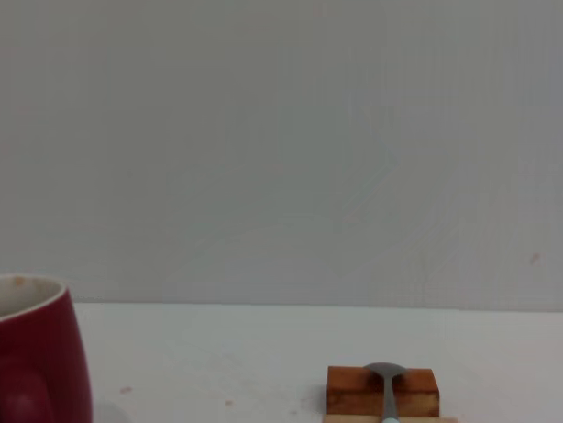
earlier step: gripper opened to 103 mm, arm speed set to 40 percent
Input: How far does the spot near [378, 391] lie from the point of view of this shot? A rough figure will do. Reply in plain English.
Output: 30 cm.
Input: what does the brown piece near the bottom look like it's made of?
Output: wood, by the look of it
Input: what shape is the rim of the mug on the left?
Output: the mug's rim is round.
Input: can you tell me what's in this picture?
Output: a dark red mug with a pale inside sits at the left edge of a white surface, with a small brown wooden piece and a metal utensil near the bottom and a plain grey wall behind.
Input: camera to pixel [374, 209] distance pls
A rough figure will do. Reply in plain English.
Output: Pixel [374, 209] sits about 45 cm away.
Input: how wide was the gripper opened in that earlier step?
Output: it was opened to 103 mm.
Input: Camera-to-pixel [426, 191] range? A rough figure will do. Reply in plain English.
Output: Around 44 cm.
